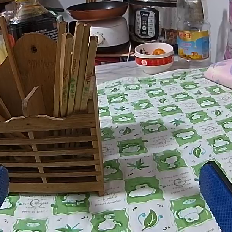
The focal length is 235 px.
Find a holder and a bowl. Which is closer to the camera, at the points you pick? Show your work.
Holder: pixel (43, 152), depth ≈ 25.3 cm
Bowl: pixel (154, 57), depth ≈ 63.5 cm
Compare the depths: 25.3 < 63.5
Closer to the camera: holder
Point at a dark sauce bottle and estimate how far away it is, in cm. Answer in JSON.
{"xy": [32, 15], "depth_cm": 28.2}
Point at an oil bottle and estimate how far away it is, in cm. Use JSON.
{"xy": [193, 26], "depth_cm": 65.7}
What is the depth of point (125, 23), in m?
0.90
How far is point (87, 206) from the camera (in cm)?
26.2
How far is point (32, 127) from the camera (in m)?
0.24
